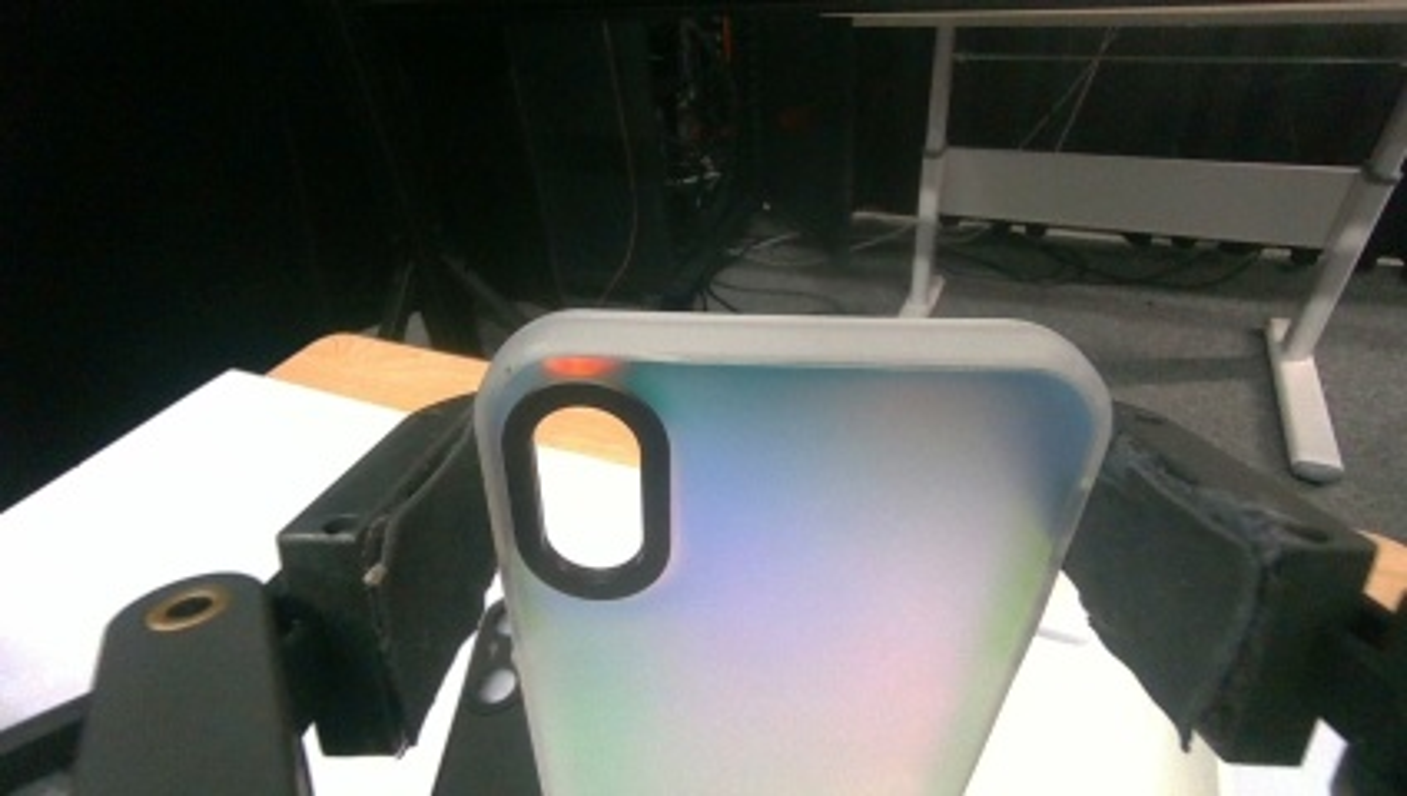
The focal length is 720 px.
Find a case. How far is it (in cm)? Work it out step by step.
Pixel: (784, 658)
Opposite edges: (499, 553), (1063, 553)
Span in pixels = 1063 - 499 = 564 px
Physical span ≈ 6.3 cm
Depth = focal length · physical span / span in pixels = 720 · 6.3 / 564 = 8.0 cm
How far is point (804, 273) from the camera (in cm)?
197.1
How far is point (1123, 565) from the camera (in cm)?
8.2
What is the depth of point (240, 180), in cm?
122.6
